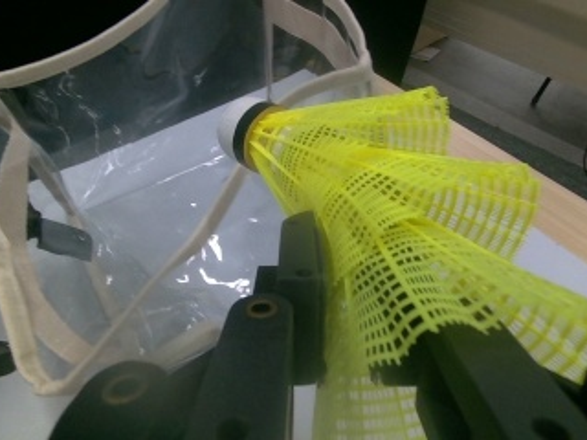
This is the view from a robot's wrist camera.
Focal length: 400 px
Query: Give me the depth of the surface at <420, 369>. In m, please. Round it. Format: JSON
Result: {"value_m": 0.07}
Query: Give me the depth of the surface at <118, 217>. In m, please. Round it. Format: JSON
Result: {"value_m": 0.41}
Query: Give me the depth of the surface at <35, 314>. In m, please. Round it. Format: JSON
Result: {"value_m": 0.21}
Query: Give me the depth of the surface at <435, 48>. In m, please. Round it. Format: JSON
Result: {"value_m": 1.92}
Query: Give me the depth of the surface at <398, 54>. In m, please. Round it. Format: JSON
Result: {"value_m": 1.28}
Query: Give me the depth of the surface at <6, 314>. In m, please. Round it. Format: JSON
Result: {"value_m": 0.19}
